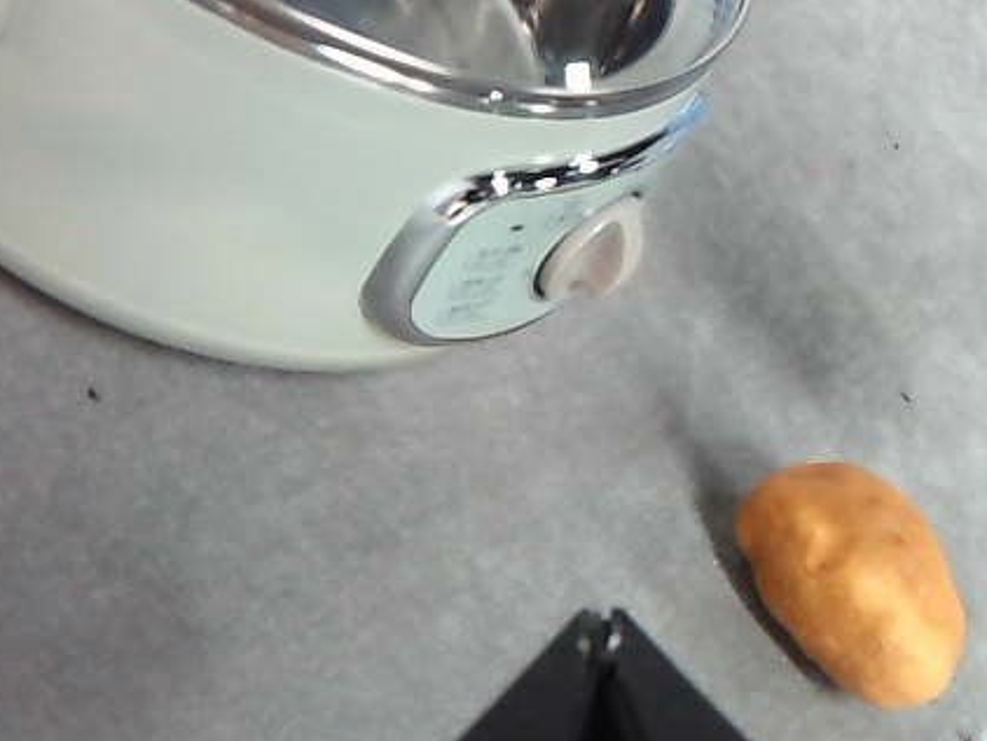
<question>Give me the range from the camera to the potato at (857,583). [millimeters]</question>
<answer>It's 360 millimeters away.</answer>
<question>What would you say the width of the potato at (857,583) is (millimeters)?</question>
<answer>Close to 65 millimeters.</answer>
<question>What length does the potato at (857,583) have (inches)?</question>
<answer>Around 3.7 inches, longest side.</answer>
